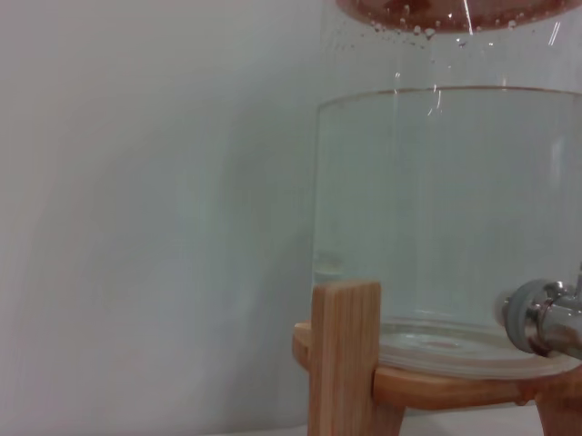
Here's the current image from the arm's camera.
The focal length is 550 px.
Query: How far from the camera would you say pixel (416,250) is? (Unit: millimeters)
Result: Around 268 mm.
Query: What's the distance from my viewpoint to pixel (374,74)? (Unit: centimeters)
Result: Around 28.1 cm.
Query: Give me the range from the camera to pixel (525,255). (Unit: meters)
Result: Around 0.257 m.
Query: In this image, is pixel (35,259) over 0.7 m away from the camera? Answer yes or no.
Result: No.
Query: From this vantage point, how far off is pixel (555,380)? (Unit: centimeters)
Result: Around 26.5 cm.
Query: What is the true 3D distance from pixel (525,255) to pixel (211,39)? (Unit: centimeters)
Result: Around 26.3 cm.
